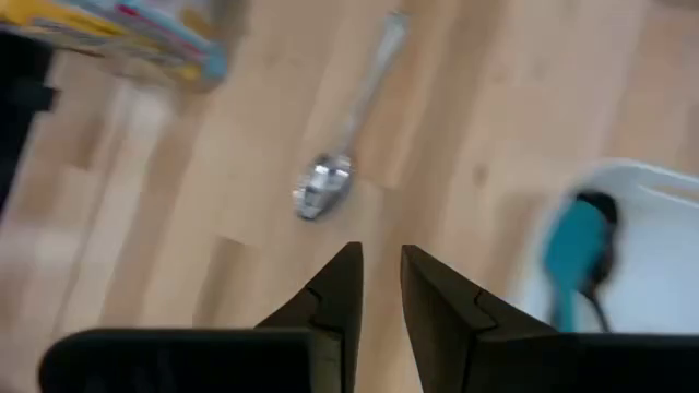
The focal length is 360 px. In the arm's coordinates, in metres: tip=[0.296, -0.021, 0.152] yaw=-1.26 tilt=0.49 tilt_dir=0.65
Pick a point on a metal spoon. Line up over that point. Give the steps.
Metal spoon: pixel (329, 186)
Where the gripper would land: (402, 245)
Offset right in the picture ≈ -0.053 m
Offset up in the picture ≈ 0.044 m
Picture right, in the arm's axes = (cos(yaw), sin(yaw)) = (cos(-1.26), sin(-1.26)) = (0.306, -0.952)
Picture up, in the arm's axes = (-sin(yaw), cos(yaw)) = (0.952, 0.306)
Move = offset right · picture right + offset up · picture up = -0.053 · (0.306, -0.952) + 0.044 · (0.952, 0.306) = (0.026, 0.064) m
Target = tip + move = (0.296, -0.021) + (0.026, 0.064) = (0.322, 0.043) m
Length of the move = √(0.026² + 0.064²) = 0.069 m
Lined up already (within 0.02 m)? 0.069 ≥ 0.02, so no
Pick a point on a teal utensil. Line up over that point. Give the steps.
Teal utensil: pixel (578, 251)
Where the gripper would land: (402, 245)
Offset right in the picture ≈ 0.122 m
Offset up in the picture ≈ -0.002 m
Picture right, in the arm's axes = (cos(yaw), sin(yaw)) = (cos(-1.26), sin(-1.26)) = (0.306, -0.952)
Picture up, in the arm's axes = (-sin(yaw), cos(yaw)) = (0.952, 0.306)
Move = offset right · picture right + offset up · picture up = 0.122 · (0.306, -0.952) + (-0.002) · (0.952, 0.306) = (0.035, -0.117) m
Target = tip + move = (0.296, -0.021) + (0.035, -0.117) = (0.331, -0.138) m
Length of the move = √(0.035² + (-0.117)²) = 0.122 m
Lined up already (within 0.02 m)? 0.122 ≥ 0.02, so no
